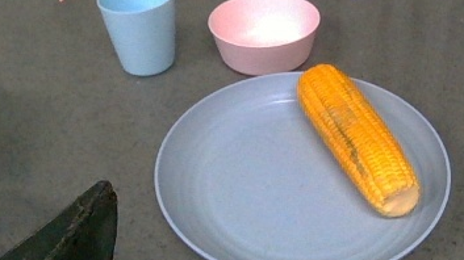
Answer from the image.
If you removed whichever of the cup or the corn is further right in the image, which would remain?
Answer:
the cup
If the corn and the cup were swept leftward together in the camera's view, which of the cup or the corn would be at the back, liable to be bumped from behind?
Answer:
the corn
